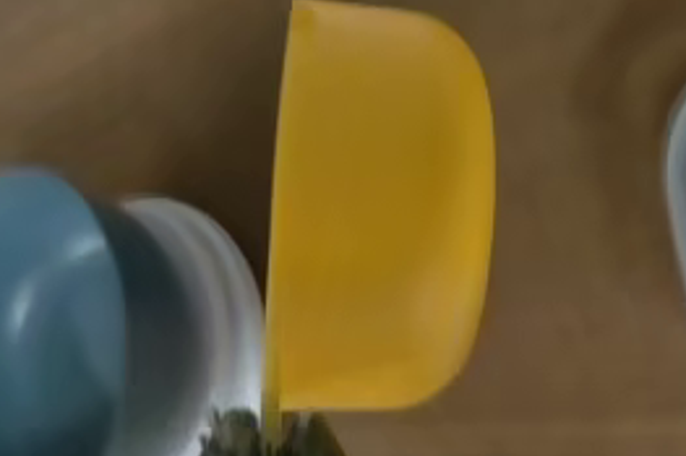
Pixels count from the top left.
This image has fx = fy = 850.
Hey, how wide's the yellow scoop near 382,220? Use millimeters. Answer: 26 mm
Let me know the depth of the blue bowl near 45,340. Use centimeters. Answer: 43.8 cm
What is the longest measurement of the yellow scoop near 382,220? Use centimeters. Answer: 4.8 cm
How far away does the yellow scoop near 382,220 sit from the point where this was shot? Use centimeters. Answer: 9.5 cm
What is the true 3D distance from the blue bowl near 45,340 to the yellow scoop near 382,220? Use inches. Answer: 15.0 in
